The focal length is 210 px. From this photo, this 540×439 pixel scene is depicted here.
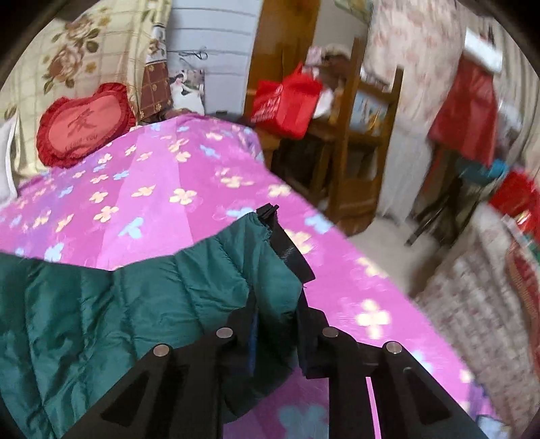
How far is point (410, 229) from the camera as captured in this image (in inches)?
47.79

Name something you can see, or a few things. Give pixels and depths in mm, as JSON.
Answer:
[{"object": "shelf", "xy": [358, 135], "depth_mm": 714}, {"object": "sleeve", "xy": [209, 284], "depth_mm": 146}]

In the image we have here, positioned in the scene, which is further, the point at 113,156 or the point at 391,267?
the point at 391,267

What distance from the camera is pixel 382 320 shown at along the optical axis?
0.166 meters

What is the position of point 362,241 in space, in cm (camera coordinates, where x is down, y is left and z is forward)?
(0.6, -48.6, 104.6)

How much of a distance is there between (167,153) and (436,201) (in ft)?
4.713

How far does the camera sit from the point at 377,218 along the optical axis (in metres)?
1.206

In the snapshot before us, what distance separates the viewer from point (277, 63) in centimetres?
75.1

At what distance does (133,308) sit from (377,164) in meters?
1.054

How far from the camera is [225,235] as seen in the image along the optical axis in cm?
16.5

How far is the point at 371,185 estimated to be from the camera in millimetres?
896

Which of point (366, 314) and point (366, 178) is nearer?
point (366, 314)

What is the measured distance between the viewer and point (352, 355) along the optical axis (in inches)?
2.43

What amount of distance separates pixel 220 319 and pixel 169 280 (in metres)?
0.054

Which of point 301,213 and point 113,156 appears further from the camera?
point 113,156

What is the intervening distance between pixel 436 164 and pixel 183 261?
1.329 metres

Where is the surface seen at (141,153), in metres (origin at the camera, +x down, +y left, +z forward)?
(-0.205, 0.307, 0.391)

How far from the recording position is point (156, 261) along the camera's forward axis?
161 millimetres
